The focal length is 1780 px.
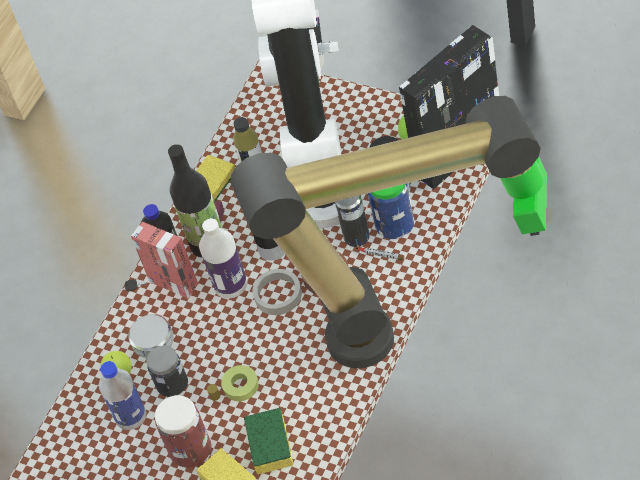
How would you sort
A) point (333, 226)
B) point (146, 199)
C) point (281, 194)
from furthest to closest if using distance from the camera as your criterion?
point (146, 199), point (333, 226), point (281, 194)

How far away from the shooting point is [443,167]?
3.087m

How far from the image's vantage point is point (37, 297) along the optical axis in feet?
14.893

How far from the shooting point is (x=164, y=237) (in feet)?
11.325

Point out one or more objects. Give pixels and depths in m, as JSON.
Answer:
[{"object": "bottle", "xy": [222, 260], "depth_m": 3.438}]

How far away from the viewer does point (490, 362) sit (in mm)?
4215

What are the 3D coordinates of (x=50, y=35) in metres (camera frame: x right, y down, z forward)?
(-0.770, -0.585, 5.088)

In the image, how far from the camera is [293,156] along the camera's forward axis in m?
3.453

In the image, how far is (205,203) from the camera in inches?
137.22

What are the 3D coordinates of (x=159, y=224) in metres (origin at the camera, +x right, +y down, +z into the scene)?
(-0.318, -0.031, 3.523)

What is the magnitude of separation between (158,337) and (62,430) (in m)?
0.256

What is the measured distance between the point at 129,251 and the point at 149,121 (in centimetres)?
43.4

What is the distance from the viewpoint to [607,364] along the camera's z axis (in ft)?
13.655

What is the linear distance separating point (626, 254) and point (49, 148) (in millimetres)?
1588

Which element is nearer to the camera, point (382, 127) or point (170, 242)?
point (170, 242)

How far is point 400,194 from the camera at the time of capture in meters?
3.462

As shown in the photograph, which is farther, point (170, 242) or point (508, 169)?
point (170, 242)

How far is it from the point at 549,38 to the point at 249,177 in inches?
78.46
